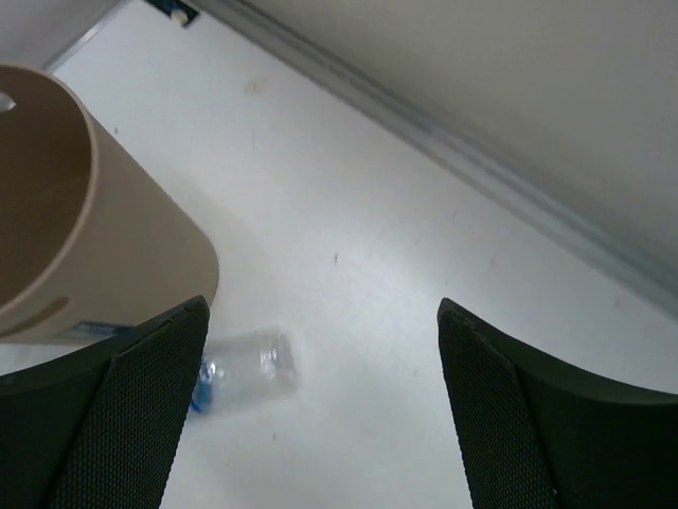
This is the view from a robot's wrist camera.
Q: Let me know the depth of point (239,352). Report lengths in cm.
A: 45.8cm
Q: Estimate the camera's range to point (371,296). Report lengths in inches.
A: 18.2in
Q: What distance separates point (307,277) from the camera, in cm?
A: 47.5cm
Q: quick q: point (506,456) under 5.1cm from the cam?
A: nope
